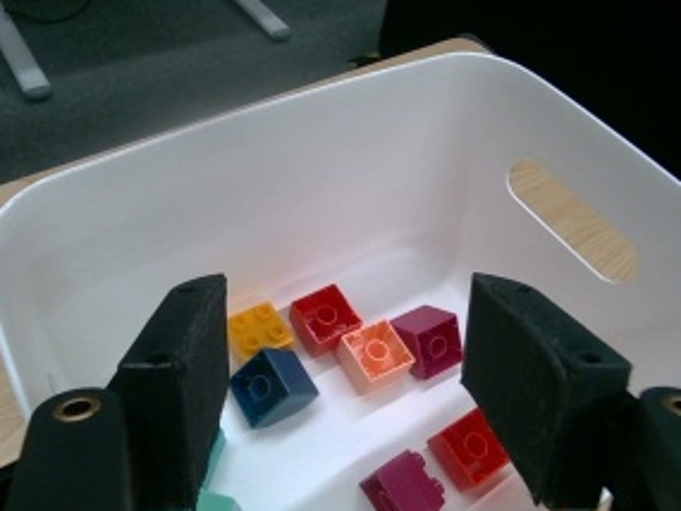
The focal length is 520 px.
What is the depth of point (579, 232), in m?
0.404
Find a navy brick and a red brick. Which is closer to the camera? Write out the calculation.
Navy brick: at (271, 388), depth ≈ 27.6 cm
Red brick: at (323, 318), depth ≈ 31.4 cm
Comparison: 27.6 < 31.4
Answer: navy brick
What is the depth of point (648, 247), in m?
0.237
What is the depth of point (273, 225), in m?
0.281
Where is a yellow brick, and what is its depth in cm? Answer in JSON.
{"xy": [259, 328], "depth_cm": 29.8}
